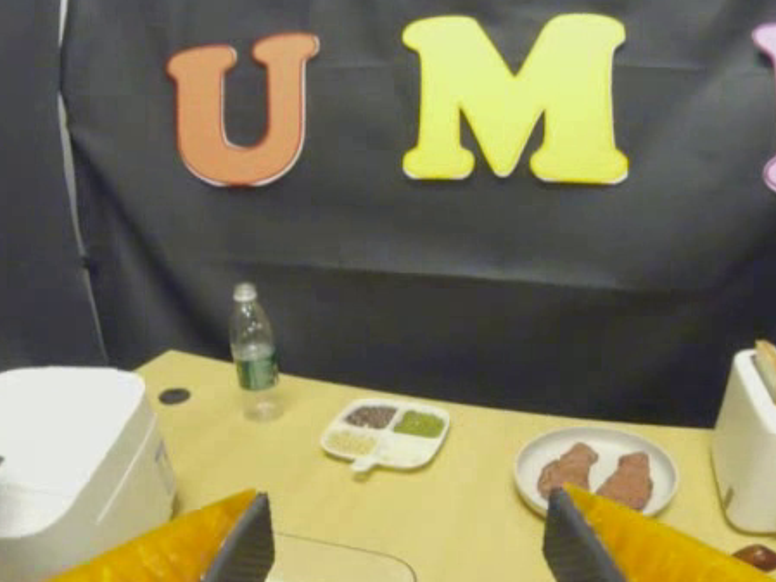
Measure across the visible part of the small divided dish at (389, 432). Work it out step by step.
Actual size ~ 17.5 cm
Edge pixels: (322, 436), (445, 436)
Size in the image = 445 - 322 = 123 px
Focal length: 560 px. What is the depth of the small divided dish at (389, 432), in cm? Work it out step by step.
Depth = focal length * actual size / size in the image = 560 * 17.5 / 123 = 79.7 cm
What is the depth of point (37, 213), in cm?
94.3
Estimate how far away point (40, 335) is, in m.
1.001
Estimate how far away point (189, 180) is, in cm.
103.9
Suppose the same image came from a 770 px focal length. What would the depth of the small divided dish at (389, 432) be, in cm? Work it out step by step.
Depth = focal length * actual size / size in the image = 770 * 17.5 / 123 = 109.6 cm
